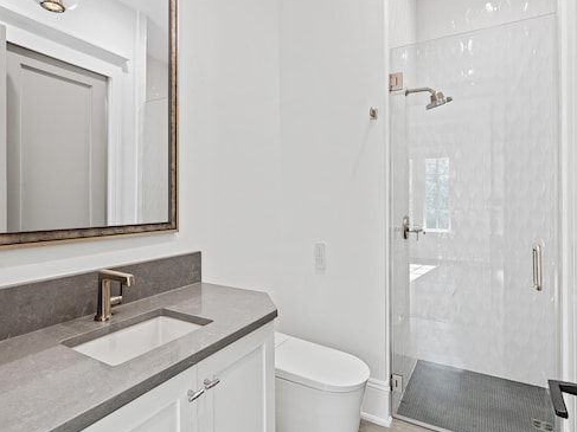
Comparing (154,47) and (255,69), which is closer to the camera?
(154,47)

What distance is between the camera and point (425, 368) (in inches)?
101

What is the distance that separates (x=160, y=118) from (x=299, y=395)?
1.40m

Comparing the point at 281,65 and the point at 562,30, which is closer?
the point at 562,30

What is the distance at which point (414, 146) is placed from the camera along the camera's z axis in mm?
2389

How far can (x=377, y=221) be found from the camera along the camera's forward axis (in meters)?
2.13

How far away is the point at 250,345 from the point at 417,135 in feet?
5.89

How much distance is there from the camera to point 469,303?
8.11ft

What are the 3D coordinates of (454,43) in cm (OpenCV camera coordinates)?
(103, -108, 229)

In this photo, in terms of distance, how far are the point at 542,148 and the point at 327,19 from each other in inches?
57.5

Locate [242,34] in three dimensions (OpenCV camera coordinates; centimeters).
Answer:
(-28, -107, 207)

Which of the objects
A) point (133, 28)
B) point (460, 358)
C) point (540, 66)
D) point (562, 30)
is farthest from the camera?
point (460, 358)

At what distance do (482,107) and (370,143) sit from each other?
0.81 meters

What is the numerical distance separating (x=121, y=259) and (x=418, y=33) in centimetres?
288

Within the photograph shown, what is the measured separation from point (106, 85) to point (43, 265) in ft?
2.30

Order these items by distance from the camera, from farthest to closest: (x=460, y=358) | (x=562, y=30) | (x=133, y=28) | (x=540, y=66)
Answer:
1. (x=460, y=358)
2. (x=540, y=66)
3. (x=562, y=30)
4. (x=133, y=28)

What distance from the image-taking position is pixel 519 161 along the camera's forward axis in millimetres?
2258

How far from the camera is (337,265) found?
227 centimetres

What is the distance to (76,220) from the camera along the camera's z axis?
1.23 meters

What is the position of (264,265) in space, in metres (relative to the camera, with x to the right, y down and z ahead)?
(-0.16, 0.32, 2.33)

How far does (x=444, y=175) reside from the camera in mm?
2388

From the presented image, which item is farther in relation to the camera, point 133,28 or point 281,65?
point 281,65

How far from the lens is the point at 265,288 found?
234 cm
